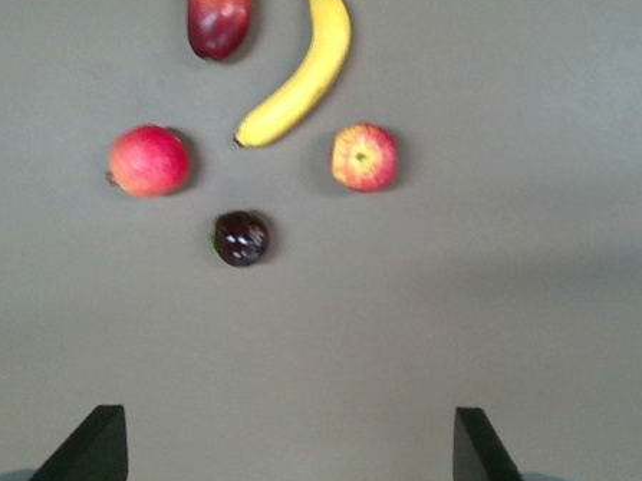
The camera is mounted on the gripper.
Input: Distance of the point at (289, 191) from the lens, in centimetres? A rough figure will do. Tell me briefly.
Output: The point at (289, 191) is at a depth of 62 centimetres.
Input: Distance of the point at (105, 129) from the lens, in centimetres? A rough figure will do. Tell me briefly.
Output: The point at (105, 129) is at a depth of 62 centimetres.
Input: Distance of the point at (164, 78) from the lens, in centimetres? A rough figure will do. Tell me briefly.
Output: The point at (164, 78) is at a depth of 61 centimetres.
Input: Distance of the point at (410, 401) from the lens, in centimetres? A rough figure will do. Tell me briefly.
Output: The point at (410, 401) is at a depth of 64 centimetres.
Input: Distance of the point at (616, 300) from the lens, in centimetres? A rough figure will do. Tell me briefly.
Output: The point at (616, 300) is at a depth of 60 centimetres.
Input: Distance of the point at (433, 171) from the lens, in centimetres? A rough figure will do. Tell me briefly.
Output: The point at (433, 171) is at a depth of 60 centimetres.
